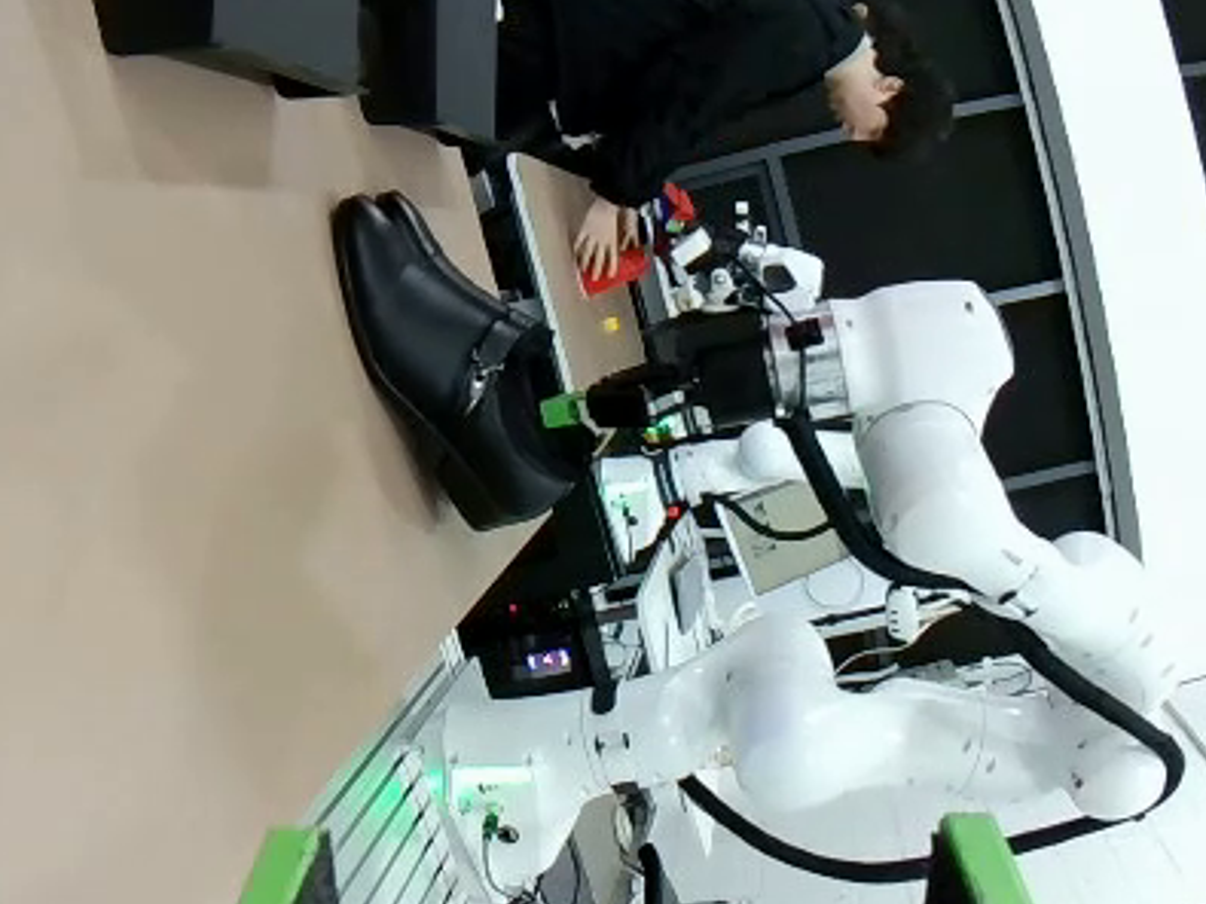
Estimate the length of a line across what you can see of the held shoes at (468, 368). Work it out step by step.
Physical span ≈ 26.5 cm
Edges: (363, 194), (552, 505)
Span in pixels = √((552 − 363)² + (505 − 194)²) = 364 px
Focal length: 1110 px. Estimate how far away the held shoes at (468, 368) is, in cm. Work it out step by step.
Depth = focal length × physical span ÷ span in pixels = 1110 × 26.5 ÷ 364 = 80.8 cm
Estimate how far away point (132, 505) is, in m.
0.450
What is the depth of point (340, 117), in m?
0.799
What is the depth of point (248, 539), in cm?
54.7
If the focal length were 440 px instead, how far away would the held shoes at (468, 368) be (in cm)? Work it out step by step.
Depth = focal length × physical span ÷ span in pixels = 440 × 26.5 ÷ 364 = 32.0 cm
